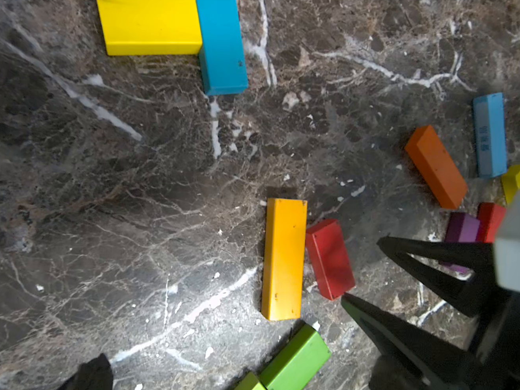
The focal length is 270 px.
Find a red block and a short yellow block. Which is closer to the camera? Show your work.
Red block: at (325, 242), depth ≈ 22.3 cm
Short yellow block: at (517, 180), depth ≈ 32.3 cm
Compare the depths: 22.3 < 32.3
Closer: red block
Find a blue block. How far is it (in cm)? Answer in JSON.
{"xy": [222, 55], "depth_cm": 18.1}
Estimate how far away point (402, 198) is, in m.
0.27
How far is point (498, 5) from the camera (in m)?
0.31
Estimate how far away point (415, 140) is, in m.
0.26
